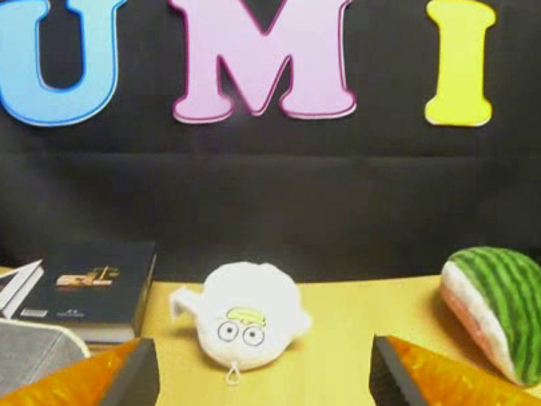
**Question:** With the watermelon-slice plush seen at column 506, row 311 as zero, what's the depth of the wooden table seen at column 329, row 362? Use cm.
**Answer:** About 8.4 centimeters

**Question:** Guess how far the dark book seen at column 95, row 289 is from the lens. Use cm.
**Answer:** About 56.8 centimeters

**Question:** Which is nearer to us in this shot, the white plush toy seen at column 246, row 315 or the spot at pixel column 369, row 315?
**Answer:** The white plush toy seen at column 246, row 315

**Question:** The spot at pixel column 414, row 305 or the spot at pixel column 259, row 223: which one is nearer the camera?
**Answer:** The spot at pixel column 414, row 305

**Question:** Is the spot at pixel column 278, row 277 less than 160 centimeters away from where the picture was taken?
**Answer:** Yes

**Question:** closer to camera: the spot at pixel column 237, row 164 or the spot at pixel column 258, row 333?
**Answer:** The spot at pixel column 258, row 333

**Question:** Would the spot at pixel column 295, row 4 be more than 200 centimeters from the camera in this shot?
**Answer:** No

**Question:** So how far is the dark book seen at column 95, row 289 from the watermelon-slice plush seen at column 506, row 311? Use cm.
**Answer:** About 54.9 centimeters

